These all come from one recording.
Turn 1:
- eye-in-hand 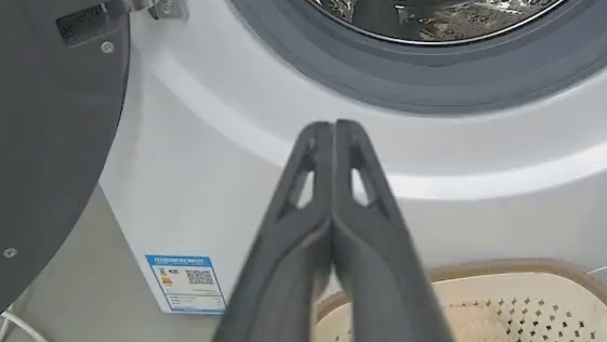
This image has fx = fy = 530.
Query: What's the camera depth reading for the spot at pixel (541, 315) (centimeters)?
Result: 52.7 cm.
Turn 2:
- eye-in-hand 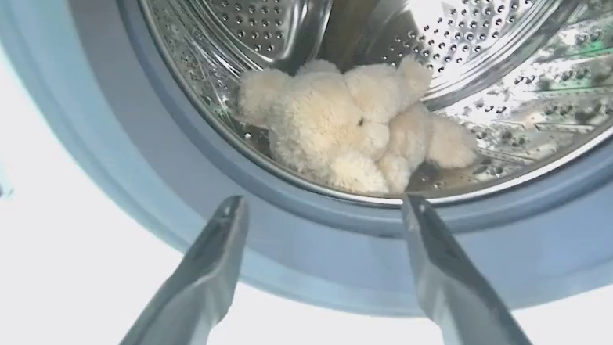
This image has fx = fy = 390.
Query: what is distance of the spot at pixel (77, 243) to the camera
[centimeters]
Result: 19.5 cm.
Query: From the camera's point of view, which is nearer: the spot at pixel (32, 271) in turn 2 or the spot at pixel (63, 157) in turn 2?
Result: The spot at pixel (63, 157) in turn 2.
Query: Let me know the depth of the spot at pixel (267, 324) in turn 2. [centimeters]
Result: 23.6 cm.
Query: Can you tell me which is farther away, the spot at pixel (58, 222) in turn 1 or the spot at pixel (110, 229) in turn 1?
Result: The spot at pixel (110, 229) in turn 1.
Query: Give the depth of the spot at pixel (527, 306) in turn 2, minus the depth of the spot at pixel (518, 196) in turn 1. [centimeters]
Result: -22.5 cm.
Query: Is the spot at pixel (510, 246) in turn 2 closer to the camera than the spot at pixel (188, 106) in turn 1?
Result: Yes.
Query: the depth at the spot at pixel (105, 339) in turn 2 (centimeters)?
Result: 23.7 cm.
